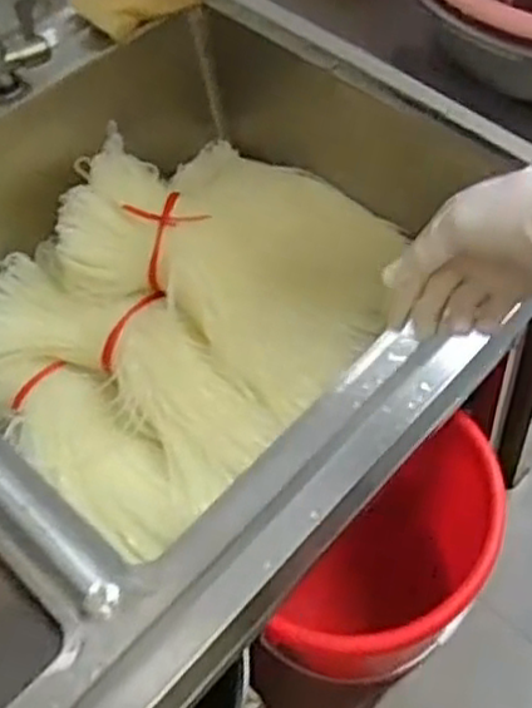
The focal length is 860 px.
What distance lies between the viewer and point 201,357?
2.946ft

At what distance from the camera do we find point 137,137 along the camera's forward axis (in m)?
1.061

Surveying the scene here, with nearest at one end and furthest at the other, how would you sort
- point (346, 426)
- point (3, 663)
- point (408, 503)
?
point (346, 426) < point (3, 663) < point (408, 503)

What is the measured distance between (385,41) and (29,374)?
506 mm

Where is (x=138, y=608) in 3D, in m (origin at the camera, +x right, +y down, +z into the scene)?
(-0.079, 0.160, 0.592)

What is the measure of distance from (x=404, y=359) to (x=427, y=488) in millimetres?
449

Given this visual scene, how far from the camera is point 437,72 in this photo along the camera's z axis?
2.744 feet

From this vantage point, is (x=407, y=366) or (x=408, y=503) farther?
(x=408, y=503)

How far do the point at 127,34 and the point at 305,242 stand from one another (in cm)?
28.3

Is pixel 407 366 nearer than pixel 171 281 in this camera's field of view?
Yes

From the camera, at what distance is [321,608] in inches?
39.20

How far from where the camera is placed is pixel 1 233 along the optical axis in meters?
0.966

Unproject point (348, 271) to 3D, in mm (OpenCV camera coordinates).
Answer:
(89, -90, 927)

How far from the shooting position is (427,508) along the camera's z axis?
106.0 cm

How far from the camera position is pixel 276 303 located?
2.997 ft

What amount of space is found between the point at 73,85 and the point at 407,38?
39.3 centimetres

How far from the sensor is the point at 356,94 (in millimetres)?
820

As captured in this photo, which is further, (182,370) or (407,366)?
(182,370)

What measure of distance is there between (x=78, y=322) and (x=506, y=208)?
0.581 meters

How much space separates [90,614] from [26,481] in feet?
0.362

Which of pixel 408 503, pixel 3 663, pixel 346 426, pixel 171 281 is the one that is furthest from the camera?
pixel 408 503

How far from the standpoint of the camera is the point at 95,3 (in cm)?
86.1

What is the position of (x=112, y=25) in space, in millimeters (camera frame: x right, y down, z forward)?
(-157, -336, 872)
